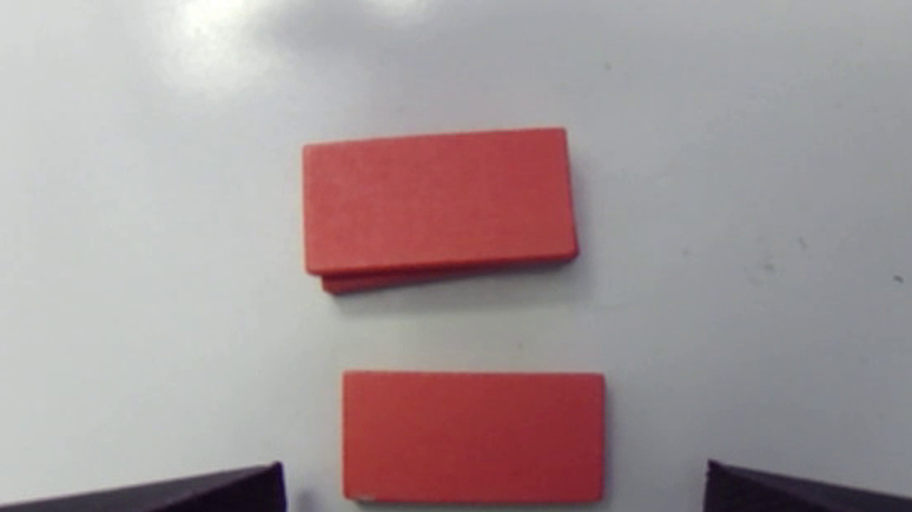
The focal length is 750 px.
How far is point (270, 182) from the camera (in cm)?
12.5
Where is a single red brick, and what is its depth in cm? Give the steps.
Pixel: (471, 438)
Edges: (342, 437), (605, 437)
Size in the image = 605 - 342 = 263 px
True size ≈ 4.2 cm
Distance from the camera = focal length × true size / size in the image = 750 × 4.2 / 263 = 12.0 cm
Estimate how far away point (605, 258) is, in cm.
12.5
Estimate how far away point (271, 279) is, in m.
0.123
